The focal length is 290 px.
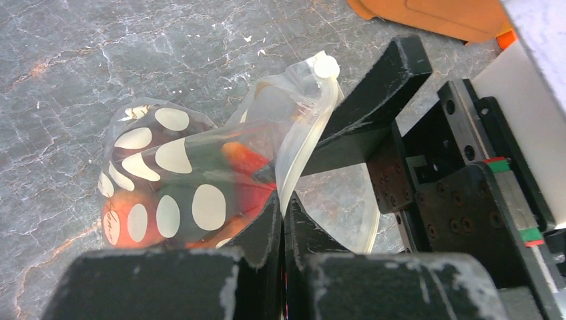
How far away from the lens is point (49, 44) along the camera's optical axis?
29.5 centimetres

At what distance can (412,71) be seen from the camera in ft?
0.35

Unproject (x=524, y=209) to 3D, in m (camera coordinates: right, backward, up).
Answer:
(0.074, -0.090, -0.015)

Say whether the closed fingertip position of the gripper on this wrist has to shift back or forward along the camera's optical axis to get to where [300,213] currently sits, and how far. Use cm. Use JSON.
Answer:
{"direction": "back", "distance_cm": 3.9}

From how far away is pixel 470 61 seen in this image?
571 millimetres

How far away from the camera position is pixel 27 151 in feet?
0.91

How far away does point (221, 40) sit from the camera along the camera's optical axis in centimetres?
37.0

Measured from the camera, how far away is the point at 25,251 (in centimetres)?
26.6

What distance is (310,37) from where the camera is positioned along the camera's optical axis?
0.42 metres

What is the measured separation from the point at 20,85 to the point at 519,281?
0.40 m

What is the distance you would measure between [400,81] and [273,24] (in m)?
0.34

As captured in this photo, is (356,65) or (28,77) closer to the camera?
(28,77)

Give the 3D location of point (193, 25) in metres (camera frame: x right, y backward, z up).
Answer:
(-0.117, -0.358, 0.170)

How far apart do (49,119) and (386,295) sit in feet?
1.19

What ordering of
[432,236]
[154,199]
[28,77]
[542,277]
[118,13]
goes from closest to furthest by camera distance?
1. [542,277]
2. [432,236]
3. [154,199]
4. [28,77]
5. [118,13]

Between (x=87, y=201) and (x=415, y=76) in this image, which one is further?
(x=87, y=201)

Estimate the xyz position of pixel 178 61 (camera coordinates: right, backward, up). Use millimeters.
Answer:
(-131, -345, 119)

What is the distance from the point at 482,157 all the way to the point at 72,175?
341 millimetres

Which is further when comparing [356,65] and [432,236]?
[356,65]

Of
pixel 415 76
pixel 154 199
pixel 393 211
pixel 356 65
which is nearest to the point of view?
pixel 415 76

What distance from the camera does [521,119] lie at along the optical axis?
9.5 cm

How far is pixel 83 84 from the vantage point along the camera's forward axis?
30.2 cm

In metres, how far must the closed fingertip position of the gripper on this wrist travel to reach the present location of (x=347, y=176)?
0.28

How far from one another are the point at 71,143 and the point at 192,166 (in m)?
0.18

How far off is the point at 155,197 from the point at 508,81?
0.22 m

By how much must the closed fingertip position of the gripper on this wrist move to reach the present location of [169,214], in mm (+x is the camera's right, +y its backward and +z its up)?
(-85, -62, -21)

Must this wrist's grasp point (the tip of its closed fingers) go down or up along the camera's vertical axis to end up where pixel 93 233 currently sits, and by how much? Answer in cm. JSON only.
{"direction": "down", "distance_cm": 5.4}
